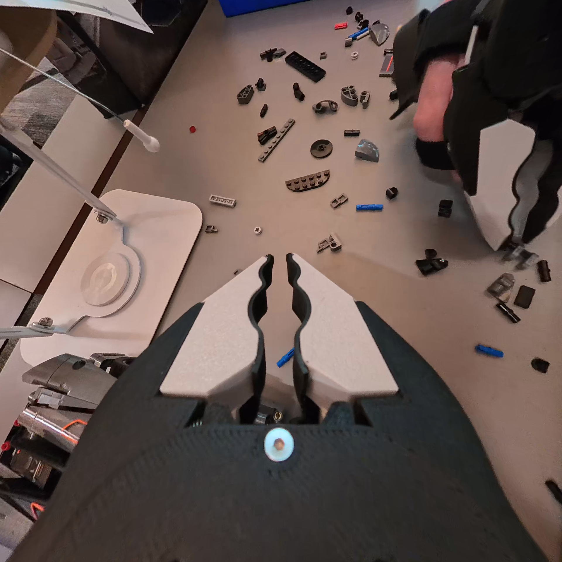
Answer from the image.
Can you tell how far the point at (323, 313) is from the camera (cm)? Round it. The depth is 9 cm.
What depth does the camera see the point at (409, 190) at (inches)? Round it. 9 in.
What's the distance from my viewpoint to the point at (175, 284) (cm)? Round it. About 25 cm from the camera.
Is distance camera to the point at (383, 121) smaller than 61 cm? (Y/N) Y
